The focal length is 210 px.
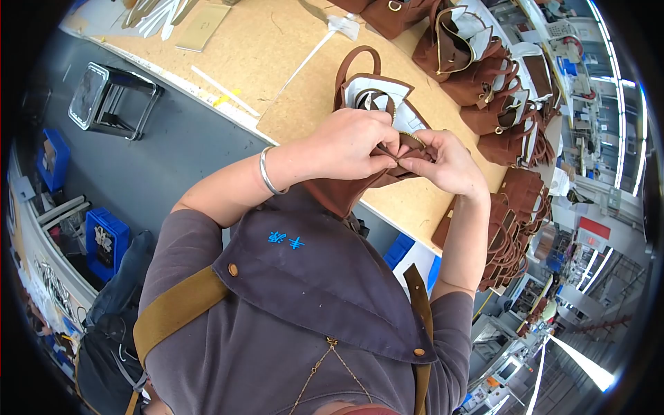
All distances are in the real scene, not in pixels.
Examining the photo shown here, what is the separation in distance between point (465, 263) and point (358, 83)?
330 millimetres

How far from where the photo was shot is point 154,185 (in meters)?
0.93

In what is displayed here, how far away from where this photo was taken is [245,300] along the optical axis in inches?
5.79

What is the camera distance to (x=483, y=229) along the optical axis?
0.24 metres

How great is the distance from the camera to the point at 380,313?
0.20 m

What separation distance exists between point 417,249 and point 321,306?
4.211 feet

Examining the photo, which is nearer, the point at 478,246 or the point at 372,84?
the point at 478,246

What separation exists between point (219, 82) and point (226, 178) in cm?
33.1

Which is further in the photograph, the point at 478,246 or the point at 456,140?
the point at 478,246

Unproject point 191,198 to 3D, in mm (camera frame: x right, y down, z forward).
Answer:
(-179, -7, 226)

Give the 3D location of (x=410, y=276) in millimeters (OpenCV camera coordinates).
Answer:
(128, 123, 329)

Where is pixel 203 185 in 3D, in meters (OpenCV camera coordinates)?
(-0.162, -0.023, 0.229)

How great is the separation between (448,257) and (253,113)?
0.48 meters

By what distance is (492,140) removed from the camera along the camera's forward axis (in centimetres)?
58.2

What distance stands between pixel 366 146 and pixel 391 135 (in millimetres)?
39

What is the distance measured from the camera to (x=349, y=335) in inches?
6.31

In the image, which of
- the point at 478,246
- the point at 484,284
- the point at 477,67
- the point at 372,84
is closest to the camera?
the point at 478,246

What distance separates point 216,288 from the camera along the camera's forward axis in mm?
147

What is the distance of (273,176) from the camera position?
0.22 meters

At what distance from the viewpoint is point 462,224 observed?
0.25 meters

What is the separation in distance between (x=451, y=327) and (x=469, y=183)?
0.19 meters

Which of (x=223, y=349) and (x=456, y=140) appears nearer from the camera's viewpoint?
(x=223, y=349)

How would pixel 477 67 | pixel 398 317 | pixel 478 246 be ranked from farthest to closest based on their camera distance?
pixel 477 67 → pixel 478 246 → pixel 398 317
